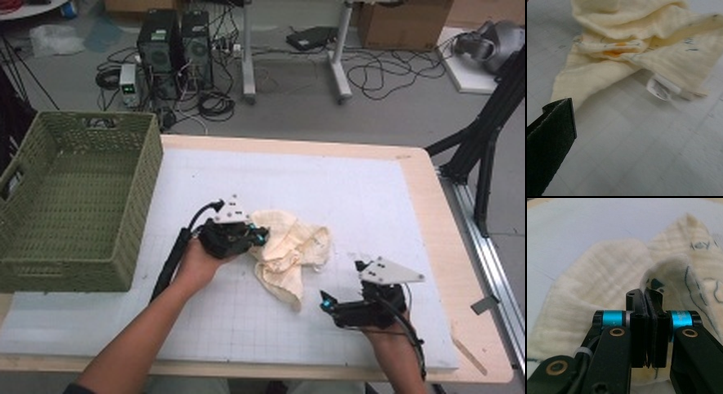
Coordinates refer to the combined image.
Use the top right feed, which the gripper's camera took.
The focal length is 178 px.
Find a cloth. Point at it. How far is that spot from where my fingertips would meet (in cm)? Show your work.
Where the fingertips would meet: pixel (651, 108), depth ≈ 11.2 cm
Cloth: pixel (644, 37), depth ≈ 18.5 cm
Forward = object depth − fingertip depth = 18.5 − 11.2 = 7.3 cm
Right of the fingertips ≈ -0.1 cm
Down from the fingertips ≈ -7.0 cm
Straight-line distance = √(forward² + right² + down²) = √(7.3² + (-0.1)² + (-7.0)²) = 10.1 cm
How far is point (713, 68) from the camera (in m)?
0.196
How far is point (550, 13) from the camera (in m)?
0.270
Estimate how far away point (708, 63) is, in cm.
14.4
